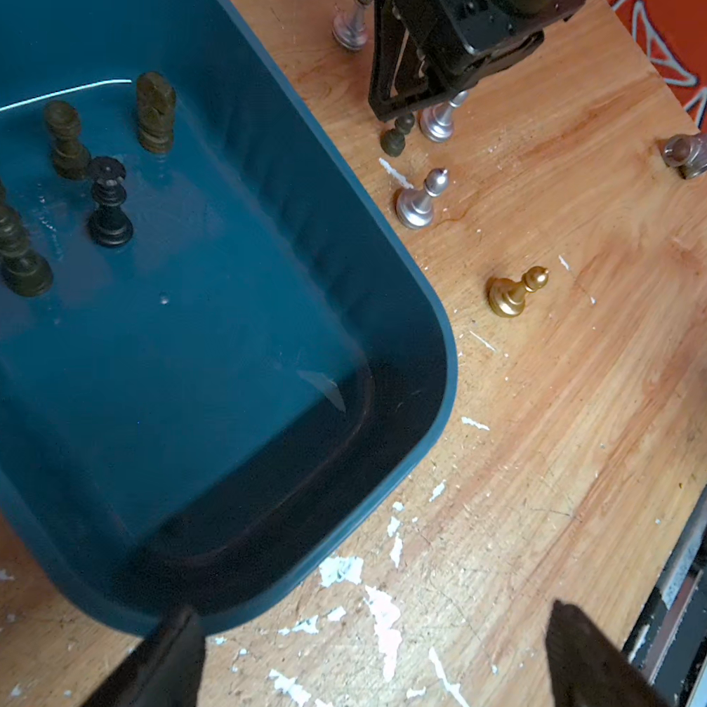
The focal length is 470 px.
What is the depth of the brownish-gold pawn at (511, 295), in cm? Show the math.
Physical size ≈ 3.5 cm
Opposite edges: (488, 302), (544, 286)
Size in the image = sqrt((544 - 488)^2 + (302 - 286)^2) = 58 px
Distance from the camera = focal length * physical size / size in the image = 470 * 3.5 / 58 = 28.4 cm
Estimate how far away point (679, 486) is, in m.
0.33
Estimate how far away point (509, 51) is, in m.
0.23
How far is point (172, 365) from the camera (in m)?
0.21
